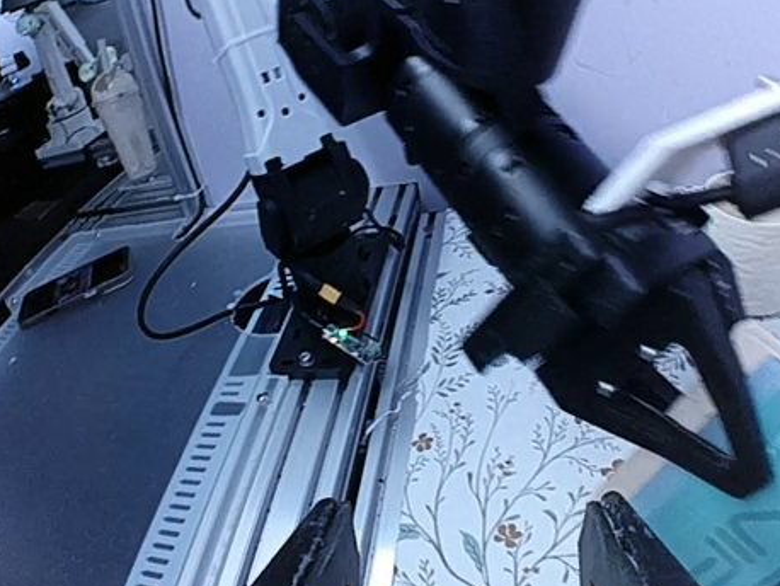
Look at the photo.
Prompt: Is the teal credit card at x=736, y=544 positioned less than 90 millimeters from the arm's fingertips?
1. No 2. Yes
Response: 1

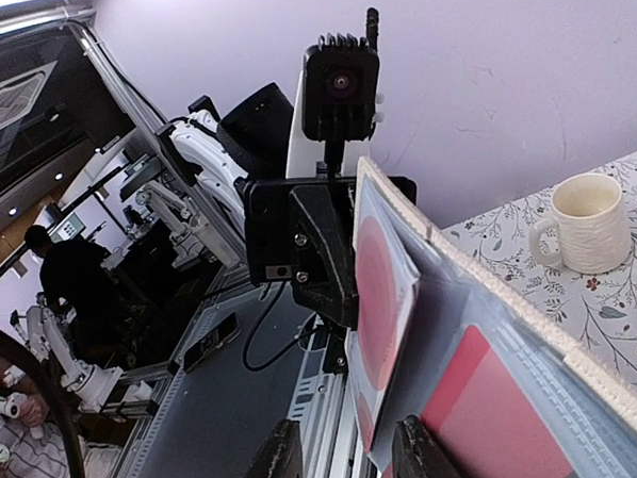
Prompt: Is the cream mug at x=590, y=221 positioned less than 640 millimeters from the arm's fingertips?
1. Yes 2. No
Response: 1

